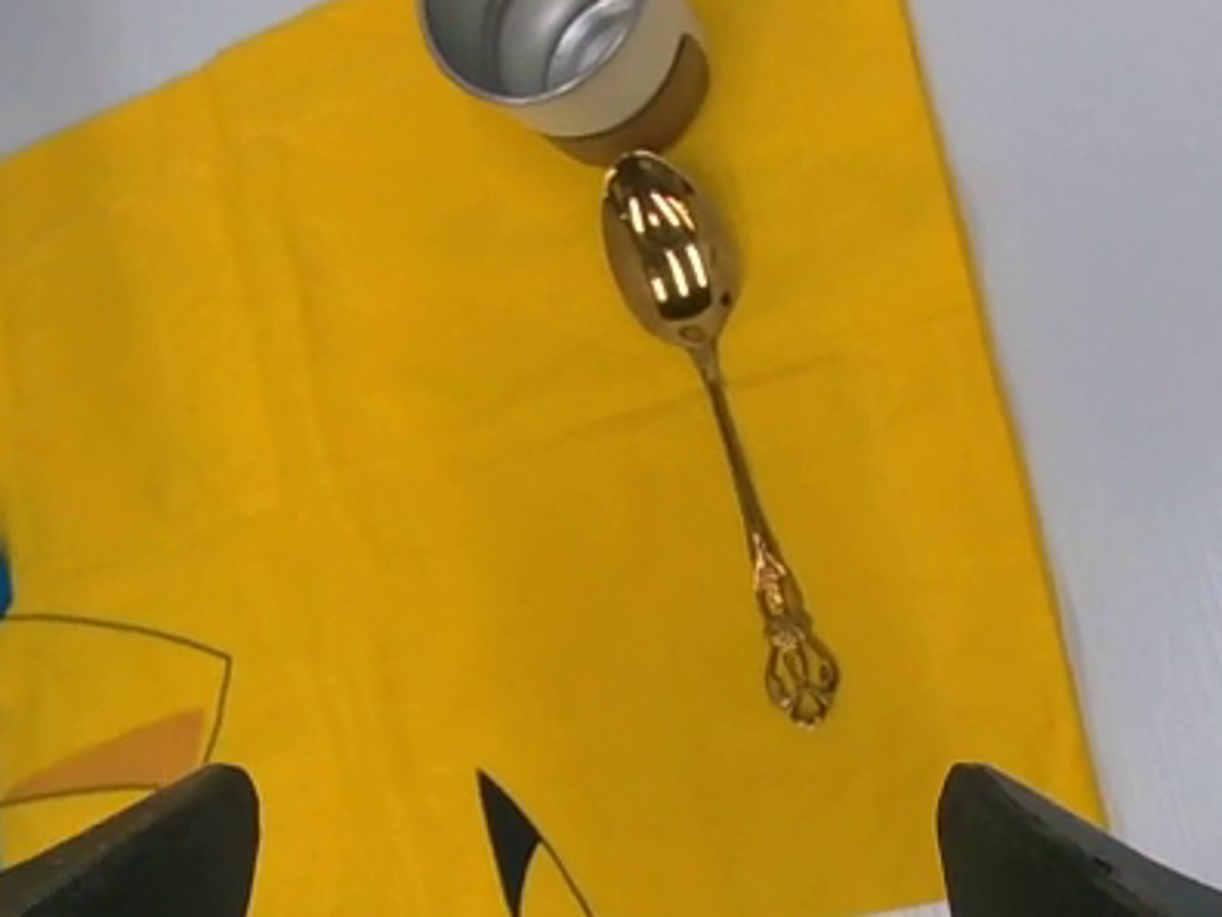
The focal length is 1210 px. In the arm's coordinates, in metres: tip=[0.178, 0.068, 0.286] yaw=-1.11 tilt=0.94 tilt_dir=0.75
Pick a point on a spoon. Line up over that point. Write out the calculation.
Spoon: at (674, 260)
Where the gripper would land: (905, 698)
Offset right in the picture ≈ -0.073 m
Offset up in the picture ≈ 0.147 m
Picture right, in the arm's axes = (cos(yaw), sin(yaw)) = (cos(-1.11), sin(-1.11)) = (0.445, -0.896)
Picture up, in the arm's axes = (-sin(yaw), cos(yaw)) = (0.896, 0.445)
Move = offset right · picture right + offset up · picture up = -0.073 · (0.445, -0.896) + 0.147 · (0.896, 0.445) = (0.099, 0.131) m
New position = tip + move = (0.178, 0.068) + (0.099, 0.131) = (0.277, 0.199) m
Distance to move = √(0.099² + 0.131²) = 0.164 m
Lined up already (within 0.02 m)? 0.164 ≥ 0.02, so no
